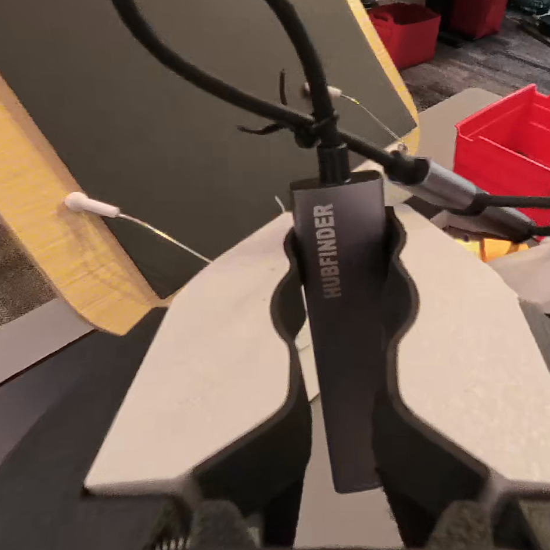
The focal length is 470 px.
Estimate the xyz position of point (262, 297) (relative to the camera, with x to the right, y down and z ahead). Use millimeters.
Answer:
(-1, 4, 96)

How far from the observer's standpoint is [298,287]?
4.14 inches

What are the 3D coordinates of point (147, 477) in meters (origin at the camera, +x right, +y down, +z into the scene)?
(-0.016, 0.027, 0.067)

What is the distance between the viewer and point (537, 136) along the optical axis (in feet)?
2.19

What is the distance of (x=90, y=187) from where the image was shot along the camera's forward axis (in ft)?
0.89

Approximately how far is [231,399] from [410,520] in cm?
32.6

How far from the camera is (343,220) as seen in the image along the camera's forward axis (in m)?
0.11

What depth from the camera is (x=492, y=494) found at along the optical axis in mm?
59

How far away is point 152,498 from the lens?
6.5 cm

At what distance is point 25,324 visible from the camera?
49.7cm

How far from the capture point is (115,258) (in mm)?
274

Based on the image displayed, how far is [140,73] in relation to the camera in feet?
0.97

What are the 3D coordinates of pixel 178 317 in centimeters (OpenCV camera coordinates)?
(-1.7, 0.8, 9.4)
